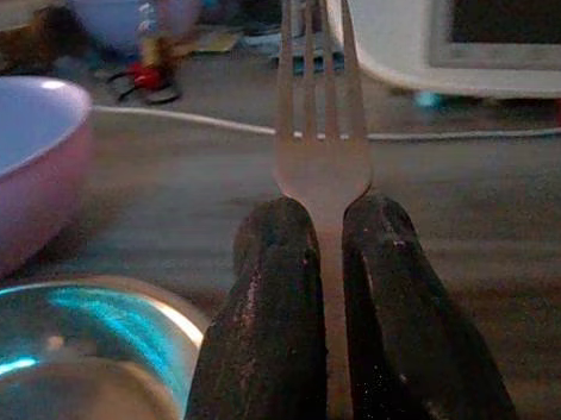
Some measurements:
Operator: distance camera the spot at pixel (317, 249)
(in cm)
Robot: 8 centimeters, roughly.
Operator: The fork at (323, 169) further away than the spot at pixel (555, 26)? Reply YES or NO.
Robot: NO
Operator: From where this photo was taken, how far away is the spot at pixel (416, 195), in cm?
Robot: Looks like 25 centimeters.
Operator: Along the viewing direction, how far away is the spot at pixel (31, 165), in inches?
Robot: Maybe 7 inches.
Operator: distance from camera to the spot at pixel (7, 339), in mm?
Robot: It's 160 millimeters away.
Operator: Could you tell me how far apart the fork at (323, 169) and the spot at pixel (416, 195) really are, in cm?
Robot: That's roughly 15 centimeters.
